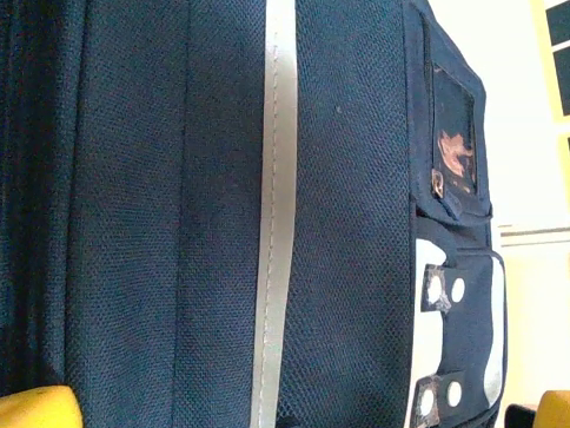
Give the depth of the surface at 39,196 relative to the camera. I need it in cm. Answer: 8.8 cm
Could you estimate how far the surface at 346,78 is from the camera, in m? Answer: 0.161 m
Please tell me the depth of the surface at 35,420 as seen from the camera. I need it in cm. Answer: 7.9 cm
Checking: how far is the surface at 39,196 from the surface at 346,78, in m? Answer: 0.107 m
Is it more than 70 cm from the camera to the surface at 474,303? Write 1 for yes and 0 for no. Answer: 0
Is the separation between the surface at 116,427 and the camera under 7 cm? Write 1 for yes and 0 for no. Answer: 0
